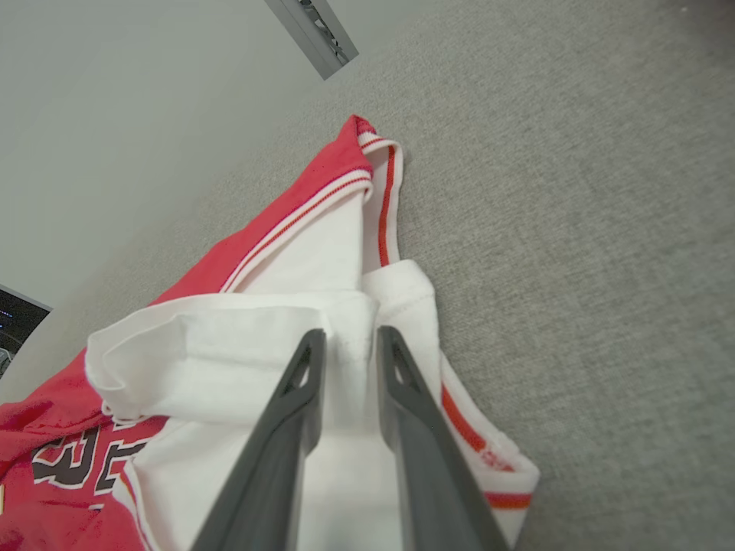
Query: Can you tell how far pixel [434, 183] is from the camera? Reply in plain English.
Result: The depth is 15.8 cm.
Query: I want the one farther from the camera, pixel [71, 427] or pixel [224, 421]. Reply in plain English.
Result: Pixel [71, 427] is further away.
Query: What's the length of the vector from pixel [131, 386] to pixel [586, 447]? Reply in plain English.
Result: My estimate is 14.7 cm.
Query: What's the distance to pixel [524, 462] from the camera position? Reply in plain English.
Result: 9.0 cm, roughly.
